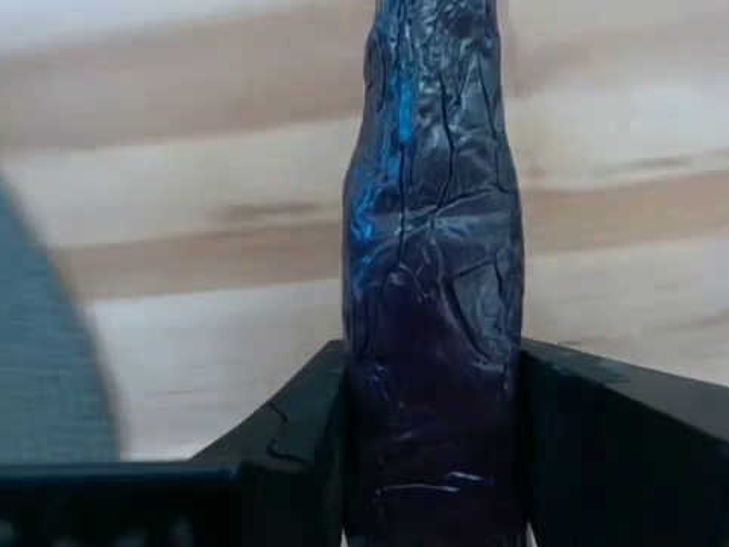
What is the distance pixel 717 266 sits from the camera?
0.444 ft

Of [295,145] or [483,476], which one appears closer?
[483,476]

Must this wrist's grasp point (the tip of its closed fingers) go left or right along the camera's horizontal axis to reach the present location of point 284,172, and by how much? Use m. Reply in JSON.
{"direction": "left", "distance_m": 0.035}

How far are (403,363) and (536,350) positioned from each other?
2.7 centimetres

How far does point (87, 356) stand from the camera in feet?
0.47

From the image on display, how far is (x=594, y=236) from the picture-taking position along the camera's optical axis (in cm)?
13.7

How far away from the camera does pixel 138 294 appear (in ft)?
0.47

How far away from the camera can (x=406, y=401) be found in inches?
3.21

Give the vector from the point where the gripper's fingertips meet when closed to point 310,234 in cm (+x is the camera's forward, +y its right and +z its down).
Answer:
(3.3, -2.8, -3.0)

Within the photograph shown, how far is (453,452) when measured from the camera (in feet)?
0.27

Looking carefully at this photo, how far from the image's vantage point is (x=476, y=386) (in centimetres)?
8.1

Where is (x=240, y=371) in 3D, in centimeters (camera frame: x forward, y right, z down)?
(14.4, -3.6, 2.9)

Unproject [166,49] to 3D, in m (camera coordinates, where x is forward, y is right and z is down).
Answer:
(0.143, -0.058, -0.065)

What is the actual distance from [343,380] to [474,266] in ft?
0.10

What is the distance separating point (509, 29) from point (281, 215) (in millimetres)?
84

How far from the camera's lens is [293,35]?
14.1 cm

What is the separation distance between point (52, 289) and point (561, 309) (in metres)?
0.15

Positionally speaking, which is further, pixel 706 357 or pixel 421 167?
pixel 706 357

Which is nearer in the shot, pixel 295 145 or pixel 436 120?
pixel 436 120

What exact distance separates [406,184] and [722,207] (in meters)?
0.11

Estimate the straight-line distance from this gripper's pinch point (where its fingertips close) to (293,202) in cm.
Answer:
6.0

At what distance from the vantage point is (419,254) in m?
0.08

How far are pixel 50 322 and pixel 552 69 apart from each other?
16.2 centimetres

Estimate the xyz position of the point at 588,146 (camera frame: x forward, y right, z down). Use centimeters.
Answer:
(13.7, 6.3, -3.6)

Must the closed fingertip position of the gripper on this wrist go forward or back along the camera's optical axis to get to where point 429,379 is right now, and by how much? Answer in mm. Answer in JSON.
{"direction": "back", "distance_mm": 28}
